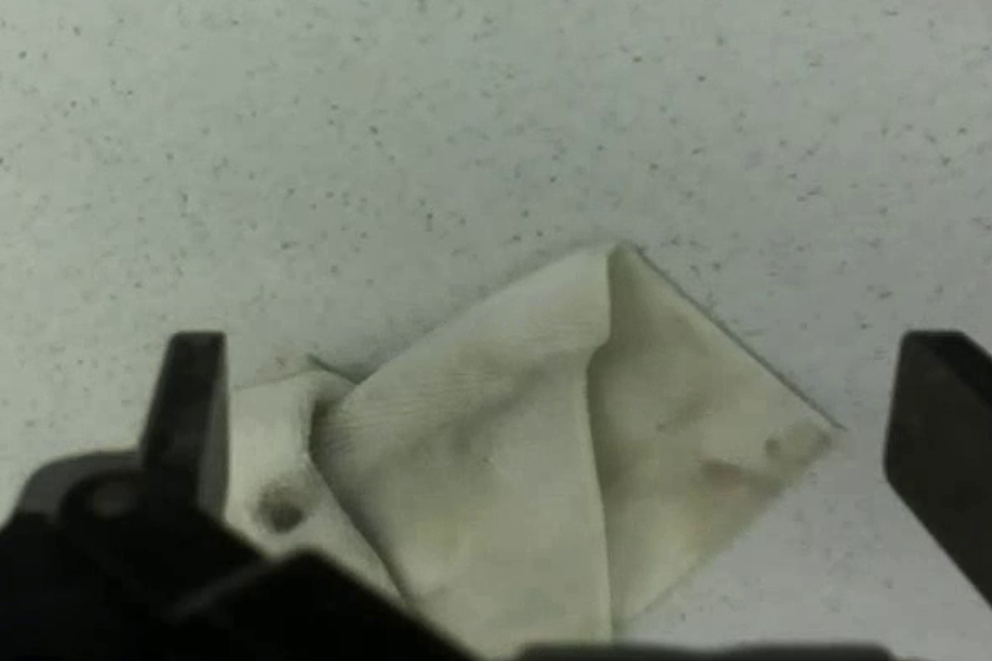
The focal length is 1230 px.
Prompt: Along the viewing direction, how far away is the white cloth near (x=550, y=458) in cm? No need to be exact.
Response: 35 cm or so.

